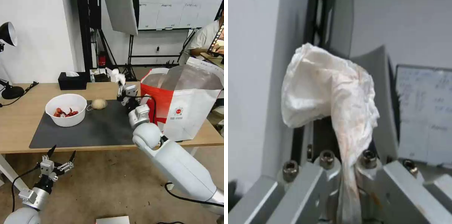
If I drew a straight line from the surface at (232, 76) to the surface at (268, 166), how long would it be?
[A] 455 mm
[B] 314 mm
[B] 314 mm
How far does the surface at (256, 4) lie from the point of view of this shot?
[A] 1380 mm
[B] 1962 mm
[C] 971 mm
[D] 683 mm
[D] 683 mm
Where along the depth axis is the surface at (232, 76), counting from the camera?
[A] 1107 mm
[B] 686 mm
[B] 686 mm
So how far away from us is the surface at (268, 166) in this picture?
[A] 172 mm
[B] 355 mm
[C] 734 mm
[C] 734 mm
Determine whether the surface at (382, 60) is positioned at a distance of less than 3400 mm from the camera.
[A] No
[B] Yes
[B] Yes
From where this photo was taken, how far away is the surface at (303, 19)?
[A] 918 mm
[B] 3336 mm
[C] 1750 mm
[A] 918 mm
Need the closer of the surface at (431, 17) and the surface at (253, 100) to the camera.
[A] the surface at (431, 17)
[B] the surface at (253, 100)
[B] the surface at (253, 100)
